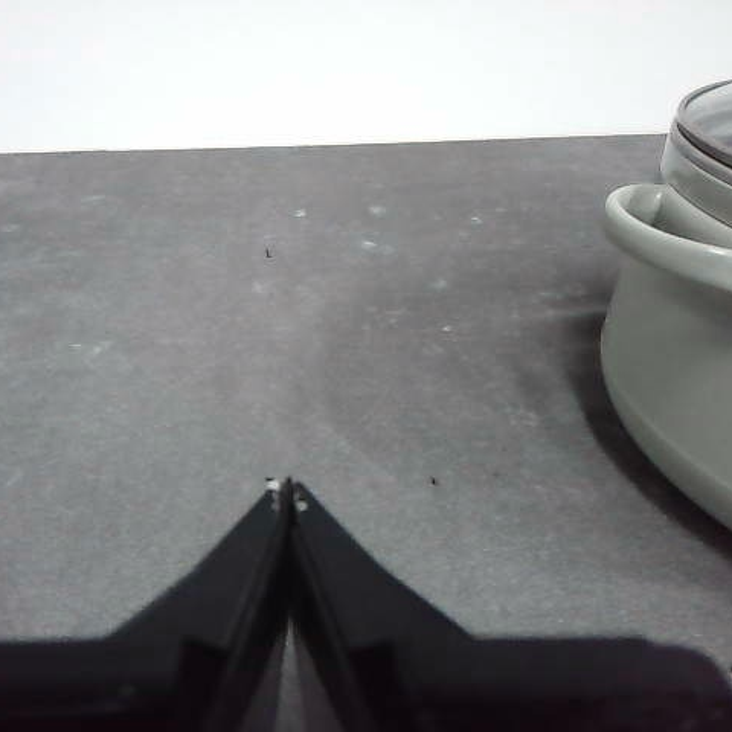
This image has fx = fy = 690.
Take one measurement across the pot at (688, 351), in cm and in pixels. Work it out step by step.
Physical size ≈ 16.7 cm
Opposite edges: (681, 98), (681, 491)
Apparent size = 491 - 98 = 393 px
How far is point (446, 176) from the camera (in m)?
0.657
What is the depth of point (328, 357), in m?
0.400
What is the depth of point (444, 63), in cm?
72.1
